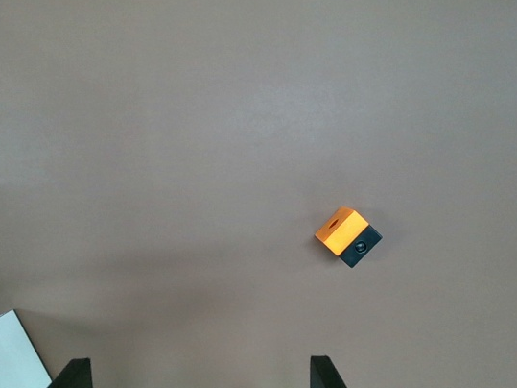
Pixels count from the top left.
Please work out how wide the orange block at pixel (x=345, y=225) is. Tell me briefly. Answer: A grasp on the orange block at pixel (x=345, y=225) requires a jaw opening of about 7.1cm.
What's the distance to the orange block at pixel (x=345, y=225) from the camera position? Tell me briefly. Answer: From the lens, the orange block at pixel (x=345, y=225) is about 58.9cm away.
